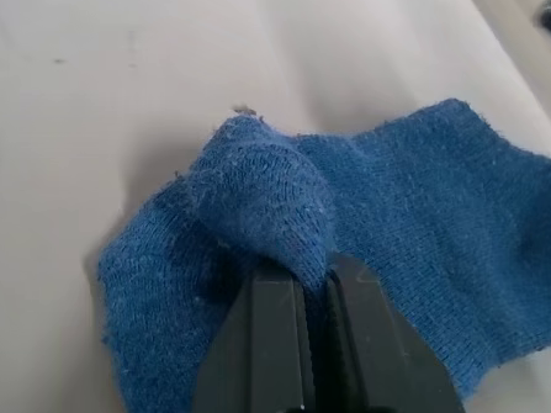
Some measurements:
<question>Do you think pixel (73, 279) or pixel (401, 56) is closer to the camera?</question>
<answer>Pixel (73, 279).</answer>
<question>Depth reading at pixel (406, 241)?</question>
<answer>About 4.9 inches.</answer>
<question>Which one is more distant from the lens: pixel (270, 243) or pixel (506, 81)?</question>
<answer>Pixel (506, 81).</answer>
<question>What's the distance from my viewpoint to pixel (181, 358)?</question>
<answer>About 3.4 inches.</answer>
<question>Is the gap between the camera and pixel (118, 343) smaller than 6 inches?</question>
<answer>Yes.</answer>
